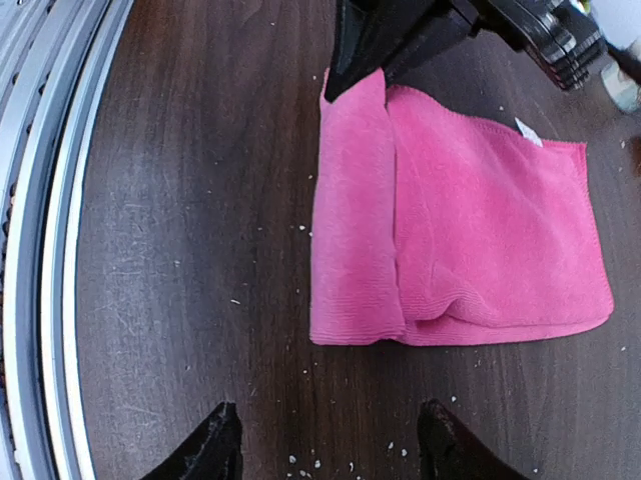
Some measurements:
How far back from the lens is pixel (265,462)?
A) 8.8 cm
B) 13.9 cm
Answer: B)
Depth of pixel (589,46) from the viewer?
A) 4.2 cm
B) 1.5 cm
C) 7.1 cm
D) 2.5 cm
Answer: C)
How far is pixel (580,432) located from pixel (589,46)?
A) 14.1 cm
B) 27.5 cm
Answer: B)
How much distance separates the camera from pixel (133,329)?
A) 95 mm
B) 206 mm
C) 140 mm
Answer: C)
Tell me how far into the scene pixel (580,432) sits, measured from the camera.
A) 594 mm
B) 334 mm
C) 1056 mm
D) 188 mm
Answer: D)
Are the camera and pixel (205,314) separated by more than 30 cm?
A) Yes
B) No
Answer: B)
